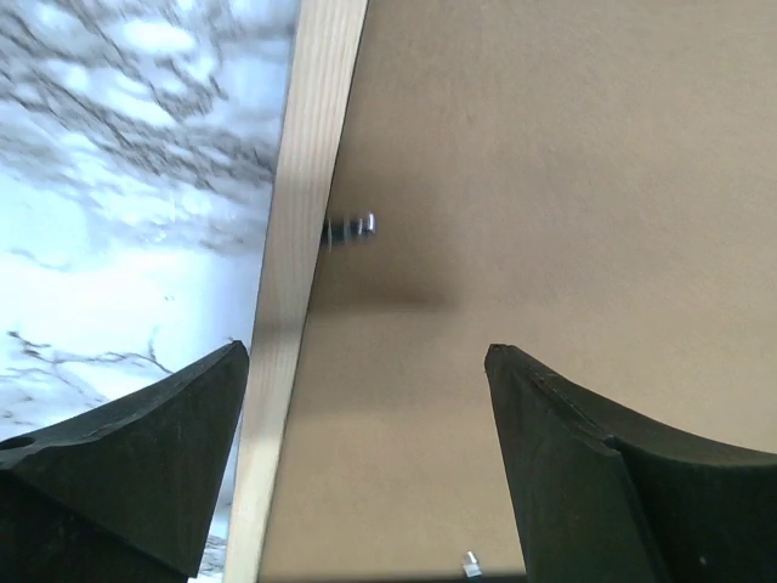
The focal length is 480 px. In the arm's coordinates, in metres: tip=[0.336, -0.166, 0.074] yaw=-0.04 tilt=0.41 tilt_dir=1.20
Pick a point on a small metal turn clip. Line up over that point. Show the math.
Small metal turn clip: pixel (349, 230)
Spot straight below the gripper: (359, 289)
Error right in the picture: about -0.003 m
Error up in the picture: about 0.024 m
Picture right, in the arm's axes = (cos(yaw), sin(yaw)) = (cos(-0.04), sin(-0.04)) = (0.999, -0.040)
Picture up, in the arm's axes = (-sin(yaw), cos(yaw)) = (0.040, 0.999)
Move = error right * picture right + error up * picture up = -0.003 * (0.999, -0.040) + 0.024 * (0.040, 0.999) = (-0.002, 0.024) m
Target = tip + move = (0.336, -0.166) + (-0.002, 0.024) = (0.334, -0.142) m
Length of the move = sqrt((-0.002)^2 + 0.024^2) = 0.024 m
Already lined up (within 0.02 m)? 0.024 >= 0.02, so no
